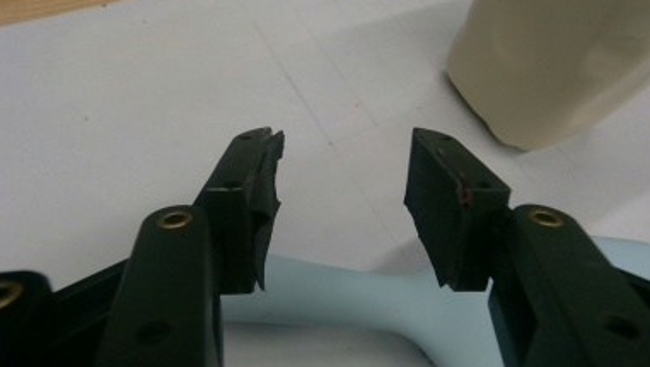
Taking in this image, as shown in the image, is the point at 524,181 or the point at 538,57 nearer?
the point at 538,57

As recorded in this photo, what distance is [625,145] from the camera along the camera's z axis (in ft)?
0.73

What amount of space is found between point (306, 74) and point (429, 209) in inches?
5.82

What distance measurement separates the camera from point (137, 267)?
0.206ft

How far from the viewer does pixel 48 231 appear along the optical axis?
6.47 inches

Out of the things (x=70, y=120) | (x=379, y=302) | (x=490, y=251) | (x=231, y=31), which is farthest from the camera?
(x=231, y=31)

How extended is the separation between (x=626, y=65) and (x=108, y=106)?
0.24m

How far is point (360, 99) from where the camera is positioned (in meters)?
0.22

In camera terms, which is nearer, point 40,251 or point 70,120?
point 40,251

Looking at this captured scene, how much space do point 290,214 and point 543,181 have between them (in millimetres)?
141

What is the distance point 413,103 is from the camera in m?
0.22

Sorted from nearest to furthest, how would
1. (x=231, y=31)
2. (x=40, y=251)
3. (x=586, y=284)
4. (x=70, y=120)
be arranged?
(x=586, y=284) < (x=40, y=251) < (x=70, y=120) < (x=231, y=31)

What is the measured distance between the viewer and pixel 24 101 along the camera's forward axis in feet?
0.63

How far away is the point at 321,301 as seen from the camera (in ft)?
0.44

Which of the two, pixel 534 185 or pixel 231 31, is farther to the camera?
pixel 231 31

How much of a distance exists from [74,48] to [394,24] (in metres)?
0.20

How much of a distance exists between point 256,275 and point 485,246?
0.05m

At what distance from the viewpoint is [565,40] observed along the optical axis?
0.15 m

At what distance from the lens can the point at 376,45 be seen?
0.787 feet

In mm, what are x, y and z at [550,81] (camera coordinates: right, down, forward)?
(101, -46, 165)

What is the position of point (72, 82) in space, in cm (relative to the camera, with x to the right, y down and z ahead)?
(-13.9, -5.5, 20.1)

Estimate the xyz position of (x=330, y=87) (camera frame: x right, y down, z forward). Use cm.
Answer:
(0.3, -5.7, 21.9)

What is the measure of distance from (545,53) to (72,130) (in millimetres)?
229
